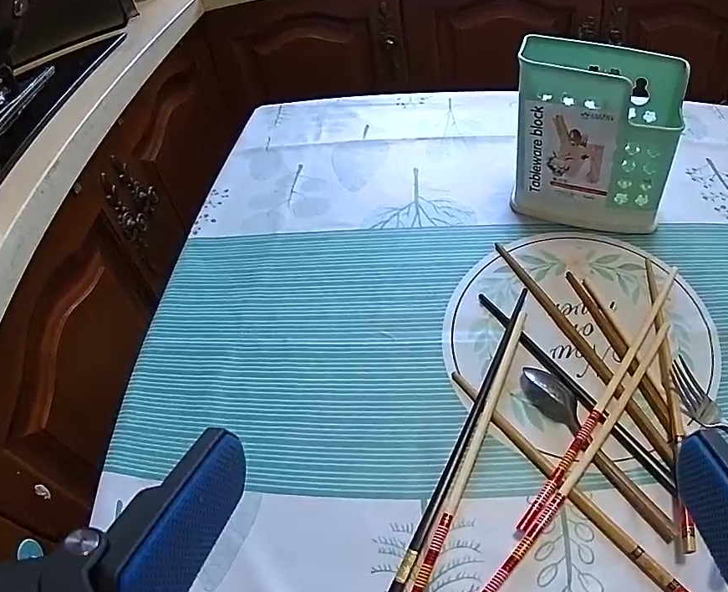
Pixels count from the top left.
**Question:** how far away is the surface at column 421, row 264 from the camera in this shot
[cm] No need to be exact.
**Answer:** 40 cm

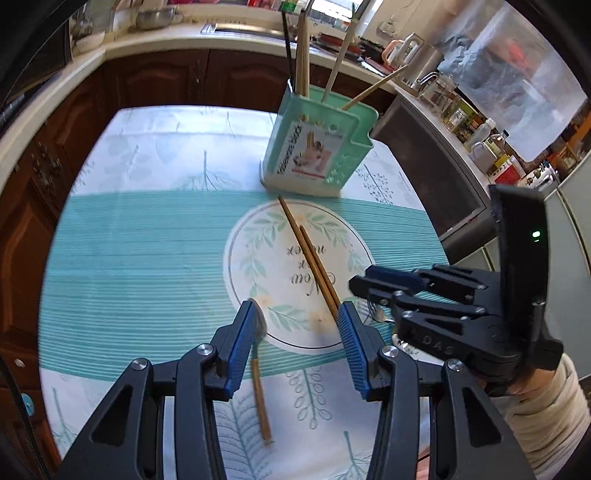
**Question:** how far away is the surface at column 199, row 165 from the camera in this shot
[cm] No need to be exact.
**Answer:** 32 cm

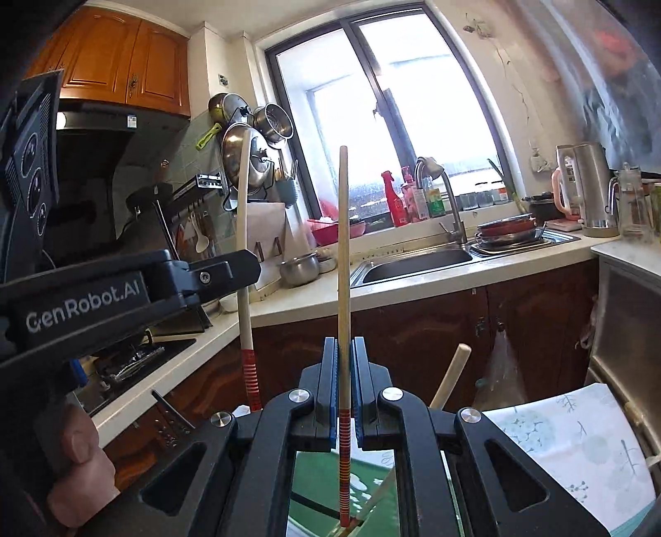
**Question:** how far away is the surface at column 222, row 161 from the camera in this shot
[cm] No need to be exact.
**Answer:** 119 cm

